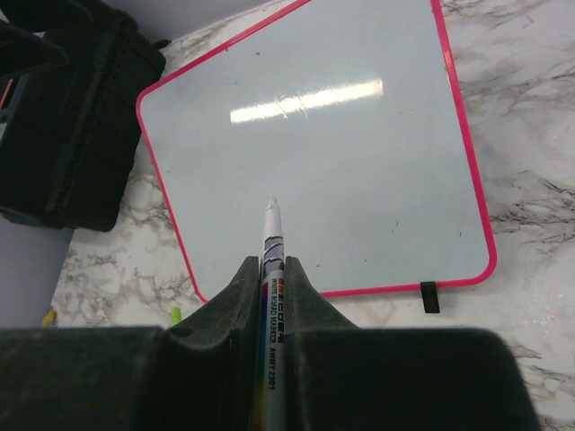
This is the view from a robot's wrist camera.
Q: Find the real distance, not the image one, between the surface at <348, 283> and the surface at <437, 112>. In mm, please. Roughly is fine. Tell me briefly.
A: Looks like 178 millimeters.
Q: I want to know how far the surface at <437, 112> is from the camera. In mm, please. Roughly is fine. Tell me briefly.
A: The camera is 281 millimeters from the surface at <437, 112>.
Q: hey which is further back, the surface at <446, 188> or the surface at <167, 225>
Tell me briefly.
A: The surface at <167, 225> is deeper.
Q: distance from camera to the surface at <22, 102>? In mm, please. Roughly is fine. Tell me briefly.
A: Around 534 millimeters.
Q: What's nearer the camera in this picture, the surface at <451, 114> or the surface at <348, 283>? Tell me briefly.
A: The surface at <451, 114> is nearer.
